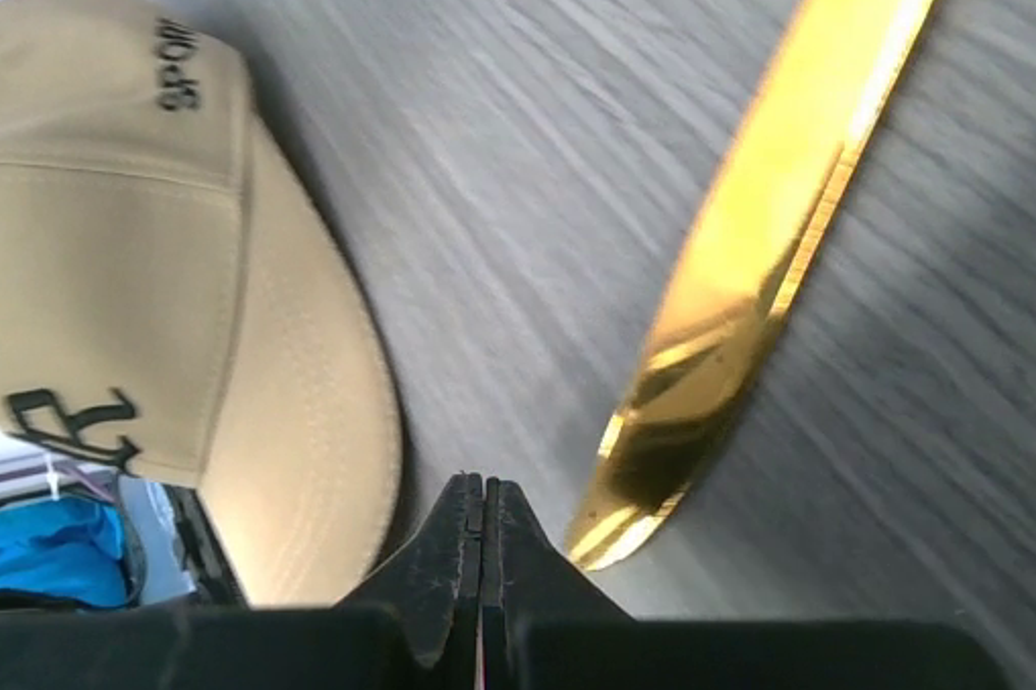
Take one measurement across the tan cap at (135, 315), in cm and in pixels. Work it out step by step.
True span ≈ 12.1 cm
Opposite edges: (49, 446), (262, 126)
Apparent span = √((262 − 49)² + (446 − 126)²) = 384 px
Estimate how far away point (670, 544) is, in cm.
13.8
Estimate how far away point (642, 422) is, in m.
0.14
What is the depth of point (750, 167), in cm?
10.8
